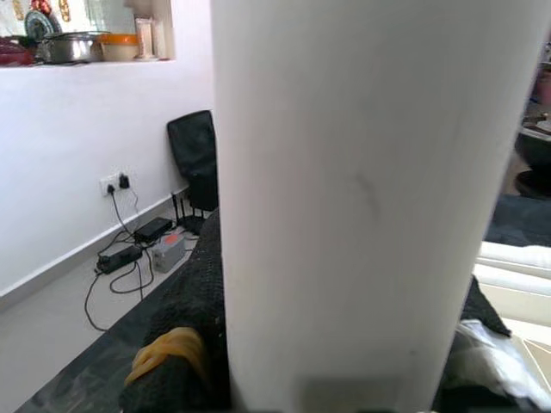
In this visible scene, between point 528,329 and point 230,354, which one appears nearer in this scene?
point 230,354

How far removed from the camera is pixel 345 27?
0.148ft

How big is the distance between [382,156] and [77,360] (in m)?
0.36

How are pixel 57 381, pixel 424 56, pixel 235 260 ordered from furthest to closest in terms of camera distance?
pixel 57 381 → pixel 235 260 → pixel 424 56

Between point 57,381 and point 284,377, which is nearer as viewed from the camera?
point 284,377

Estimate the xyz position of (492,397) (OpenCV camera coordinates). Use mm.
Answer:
(40, 36, 64)

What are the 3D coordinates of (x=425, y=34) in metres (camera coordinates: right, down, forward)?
(0.019, -0.022, 0.044)

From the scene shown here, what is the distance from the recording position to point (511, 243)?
1.719 ft

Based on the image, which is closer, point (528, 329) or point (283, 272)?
point (283, 272)

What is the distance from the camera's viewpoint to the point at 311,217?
5.6cm

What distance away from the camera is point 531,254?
1.444 ft

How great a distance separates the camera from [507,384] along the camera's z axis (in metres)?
0.06

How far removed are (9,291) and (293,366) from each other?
60.96 inches

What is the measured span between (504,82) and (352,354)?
5.0 cm

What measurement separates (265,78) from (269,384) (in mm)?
56

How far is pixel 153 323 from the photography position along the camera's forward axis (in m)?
0.07

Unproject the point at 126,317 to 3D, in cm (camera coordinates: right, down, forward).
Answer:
(-16.3, 12.2, 37.3)

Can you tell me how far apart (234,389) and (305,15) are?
0.233 ft

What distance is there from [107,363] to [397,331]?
13.48 inches

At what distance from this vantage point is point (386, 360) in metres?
0.06

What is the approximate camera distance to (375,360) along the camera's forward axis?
6.4 cm

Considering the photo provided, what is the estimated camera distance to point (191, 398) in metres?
0.07

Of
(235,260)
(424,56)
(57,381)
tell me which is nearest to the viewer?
(424,56)
